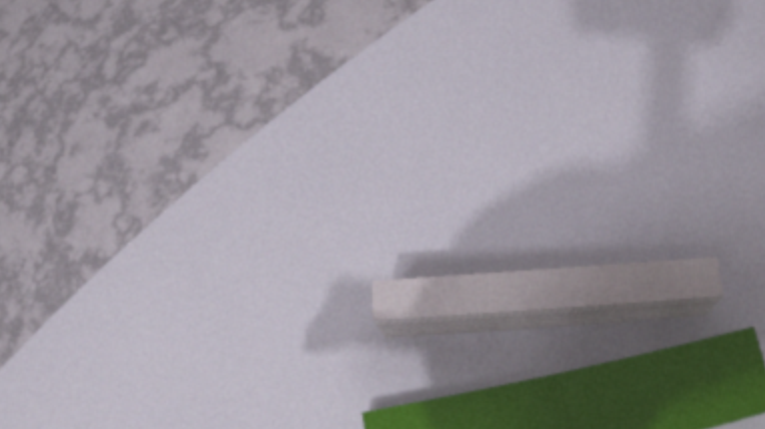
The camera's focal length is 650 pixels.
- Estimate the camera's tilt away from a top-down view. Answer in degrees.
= 28
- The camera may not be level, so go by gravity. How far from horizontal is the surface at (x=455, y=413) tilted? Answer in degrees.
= 0
